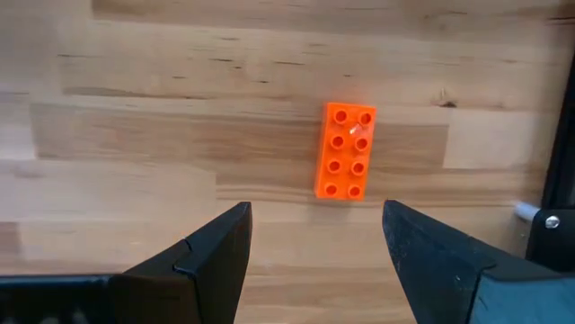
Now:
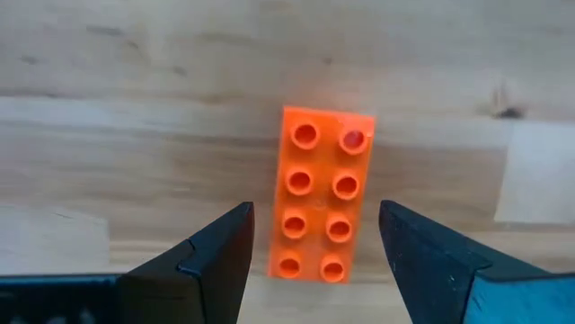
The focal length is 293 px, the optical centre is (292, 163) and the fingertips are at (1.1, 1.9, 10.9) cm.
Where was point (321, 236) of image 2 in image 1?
[349, 171]
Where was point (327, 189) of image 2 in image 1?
[352, 145]
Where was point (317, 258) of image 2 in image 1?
[346, 185]
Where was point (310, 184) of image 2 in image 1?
[343, 143]
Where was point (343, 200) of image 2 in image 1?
[360, 151]
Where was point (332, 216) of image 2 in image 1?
[355, 160]
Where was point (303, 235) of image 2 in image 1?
[339, 171]
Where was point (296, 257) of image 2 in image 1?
[335, 184]
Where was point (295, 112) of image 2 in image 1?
[335, 104]
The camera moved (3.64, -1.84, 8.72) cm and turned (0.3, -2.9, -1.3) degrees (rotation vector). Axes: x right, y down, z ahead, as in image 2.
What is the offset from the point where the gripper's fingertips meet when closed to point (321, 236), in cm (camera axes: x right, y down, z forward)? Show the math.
Match in image 1: (349, 171)
Lens distortion: small
Corrected for the turn = (349, 171) rotated by (-0.3, 2.9, 1.3) degrees = (364, 174)
Parallax in y = 174 - 236 = -62 px
Pixels from centre = 174 - 163 = 11 px
Depth = (focal length * move down - pixels from centre * move ahead) / parallax = (293 * (-1.84) - 11 * 8.72) / (-62) = (-539.12 - 95.92) / (-62) = -635.04 / (-62) = 10.2 cm
Right of the camera = (x - centre x) * depth / focal length = (321 - 292) * 10.2 / 293 = 1.0 cm
Down from the camera = (y - centre y) * depth / focal length = (236 - 163) * 10.2 / 293 = 2.5 cm
From the fingertips = (right, down, depth) - fingertips = (1.0, 2.5, 10.2) - (1.1, 1.9, 10.9) = (-0.1, 0.6, -0.7) cm
Between the fingers? yes
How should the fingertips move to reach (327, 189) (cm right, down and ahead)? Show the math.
Match in image 1: (352, 145)
Lens distortion: small
Corrected for the turn = (352, 145) rotated by (-0.3, 2.9, 1.3) degrees = (368, 148)
Parallax in x = 368 - 327 = 41 px
Pixels from centre = 368 - 292 = 76 px
Depth = (focal length * move right - pixels from centre * move ahead) / parallax = (293 * 3.64 - 76 * 8.72) / 41 = (1066.52 - 662.72) / 41 = 403.8 / 41 = 9.8 cm
Right of the camera = (x - centre x) * depth / focal length = (327 - 292) * 9.8 / 293 = 1.2 cm
Down from the camera = (y - centre y) * depth / focal length = (189 - 163) * 9.8 / 293 = 0.9 cm
From the fingertips = (right, down, depth) - fingertips = (1.2, 0.9, 9.8) - (1.1, 1.9, 10.9) = (0.1, -1.0, -1.1) cm
Between the fingers? maybe
